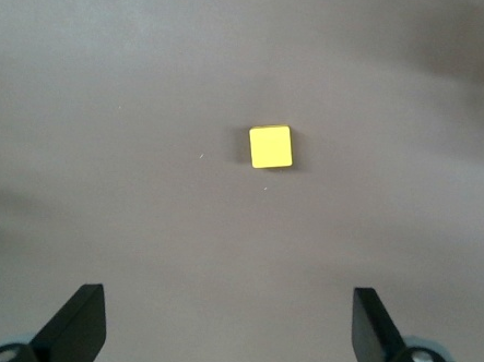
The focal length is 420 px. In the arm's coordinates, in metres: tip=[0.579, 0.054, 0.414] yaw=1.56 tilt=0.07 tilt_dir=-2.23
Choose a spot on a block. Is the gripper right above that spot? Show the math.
Block: at (270, 146)
Spot straight below the gripper: (267, 166)
Error right in the picture ≈ 0.006 m
Error up in the picture ≈ 0.030 m
Picture right, in the arm's axes = (cos(yaw), sin(yaw)) = (cos(1.56), sin(1.56)) = (0.011, 1.000)
Picture up, in the arm's axes = (-sin(yaw), cos(yaw)) = (-1.000, 0.011)
Move = error right × picture right + error up × picture up = 0.006 × (0.011, 1.000) + 0.030 × (-1.000, 0.011) = (-0.030, 0.006) m
New position = tip + move = (0.579, 0.054) + (-0.030, 0.006) = (0.549, 0.060) m
Length of the move = √((-0.030)² + 0.006²) = 0.031 m
Lined up (within 0.02 m)? 0.031 ≥ 0.02, so no
